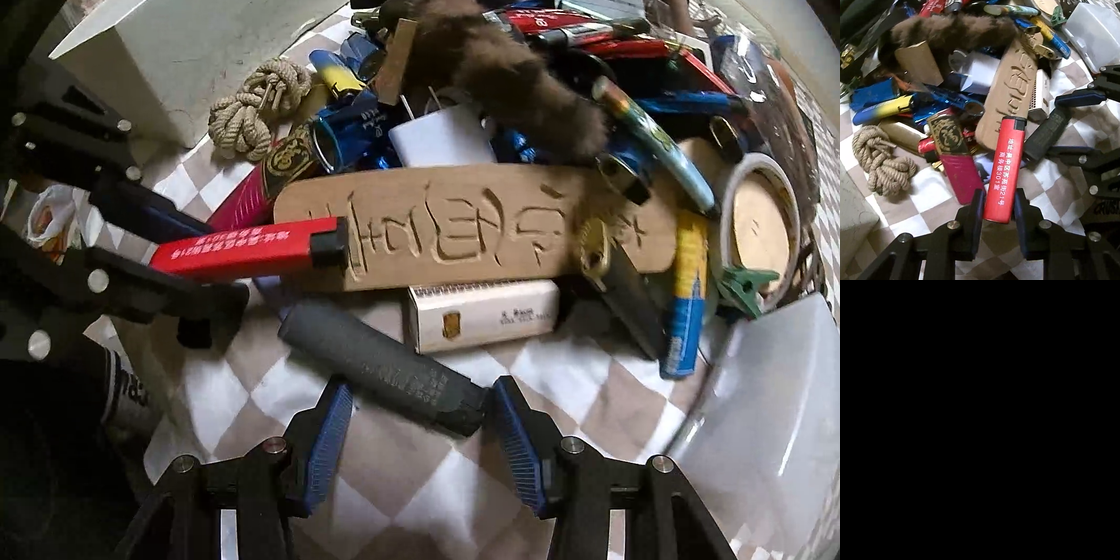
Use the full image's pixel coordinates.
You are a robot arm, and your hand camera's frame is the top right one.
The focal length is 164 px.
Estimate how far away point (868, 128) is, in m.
0.102
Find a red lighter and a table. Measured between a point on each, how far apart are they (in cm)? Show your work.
Red lighter: at (1005, 168), depth ≈ 10.2 cm
Table: at (1058, 182), depth ≈ 12.8 cm
Difference across the image ≈ 4.8 cm
Depth difference = 12.8 - 10.2 = 2.6 cm
Distance = sqrt(difference across the image^2 + depth difference^2) = sqrt(4.8^2 + 2.6^2) = 5.5 cm
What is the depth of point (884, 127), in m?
0.109
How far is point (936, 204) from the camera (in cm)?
11.0
